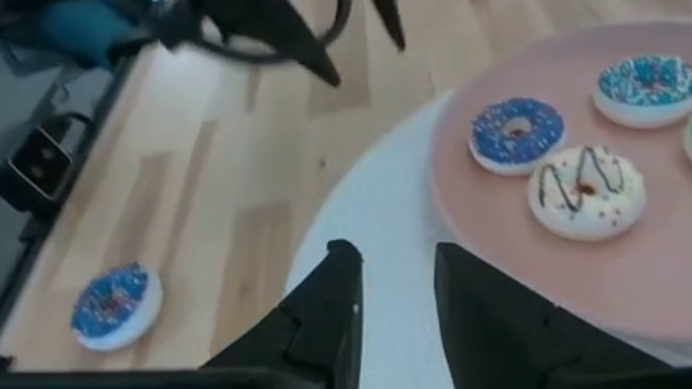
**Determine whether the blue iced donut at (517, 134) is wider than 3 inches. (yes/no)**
no

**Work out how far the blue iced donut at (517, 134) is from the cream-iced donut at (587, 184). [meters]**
0.046 meters

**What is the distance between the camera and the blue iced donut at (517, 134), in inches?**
10.4 inches

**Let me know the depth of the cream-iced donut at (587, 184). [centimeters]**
23.4 centimeters

